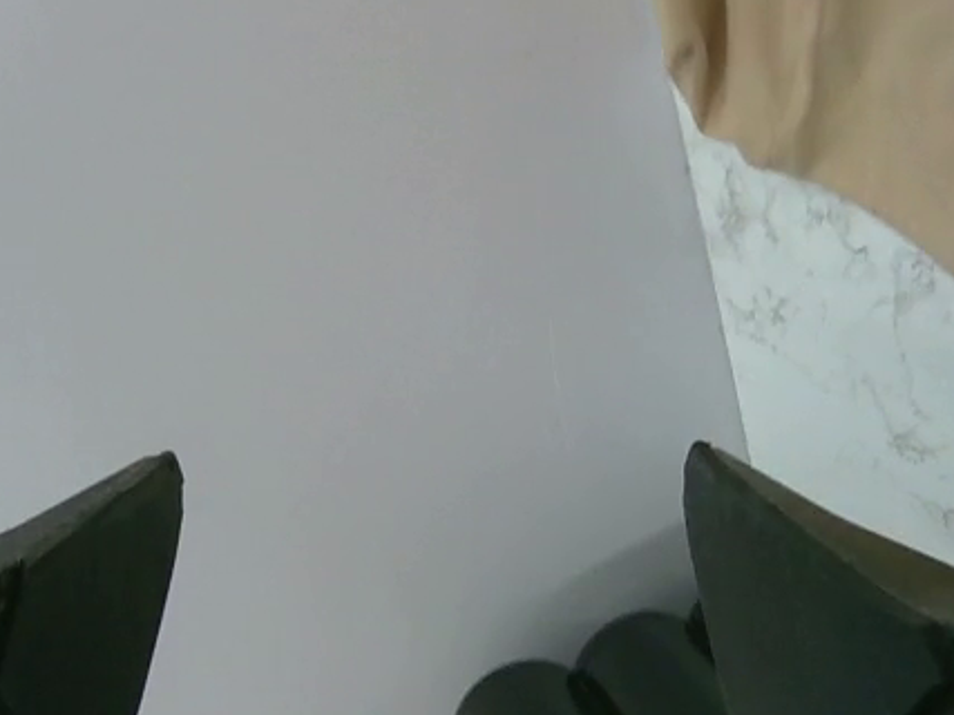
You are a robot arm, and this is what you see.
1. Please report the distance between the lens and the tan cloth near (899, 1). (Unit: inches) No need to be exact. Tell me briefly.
About 10 inches.
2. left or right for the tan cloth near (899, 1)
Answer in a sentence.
I'd say right.
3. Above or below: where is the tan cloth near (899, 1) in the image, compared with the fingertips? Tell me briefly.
In the image, the tan cloth near (899, 1) is above the fingertips.
